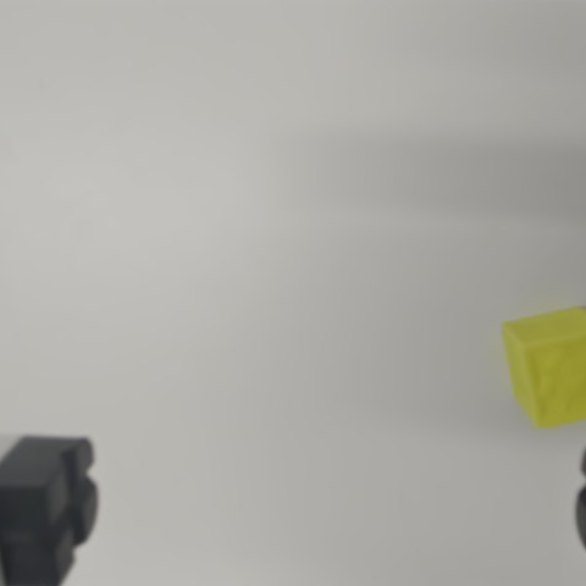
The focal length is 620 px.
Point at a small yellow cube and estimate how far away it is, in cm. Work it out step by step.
Position in the image: (562, 357)
Endpoints: (553, 313), (575, 421)
Size in pixels = sqrt((575 - 553)^2 + (421 - 313)^2) = 110 px
Actual size: about 6.9 cm
Distance from the camera = focal length * actual size / size in pixels = 620 * 6.9 / 110 = 38.9 cm
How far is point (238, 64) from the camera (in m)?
0.389
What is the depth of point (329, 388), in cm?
43.3
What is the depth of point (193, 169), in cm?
40.4
